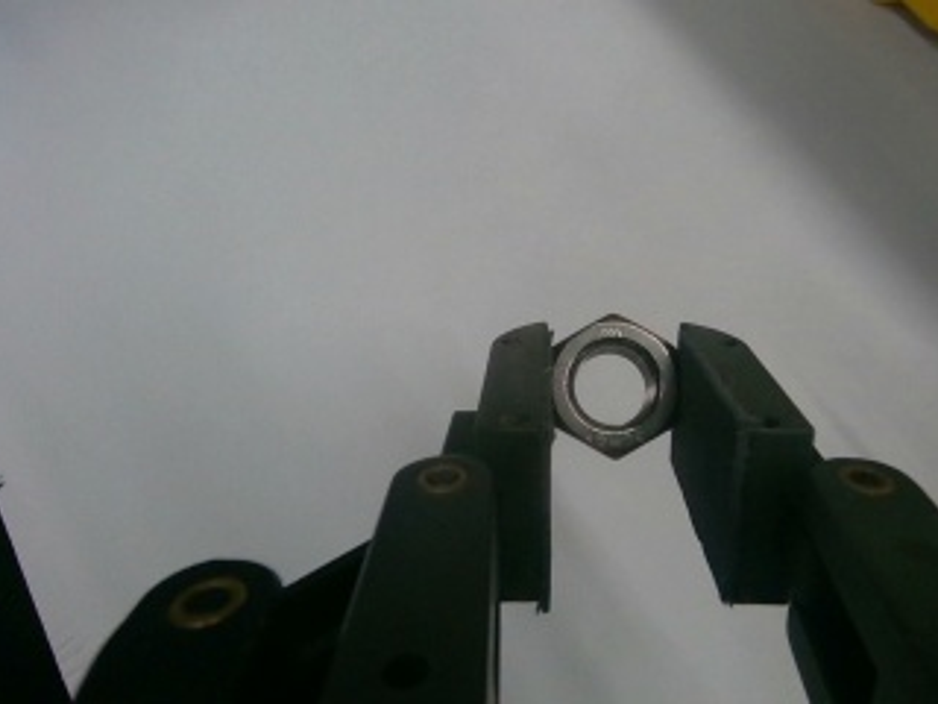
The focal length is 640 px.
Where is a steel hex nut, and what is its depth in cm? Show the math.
Location: (614, 335)
Opposite edges: (615, 318), (615, 456)
Span in the image = 456 − 318 = 138 px
True span ≈ 2.2 cm
Distance = focal length × true span ÷ span in the image = 640 × 2.2 ÷ 138 = 10.2 cm
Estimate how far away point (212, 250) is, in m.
0.190
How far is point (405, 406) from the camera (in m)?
0.178
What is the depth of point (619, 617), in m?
0.162
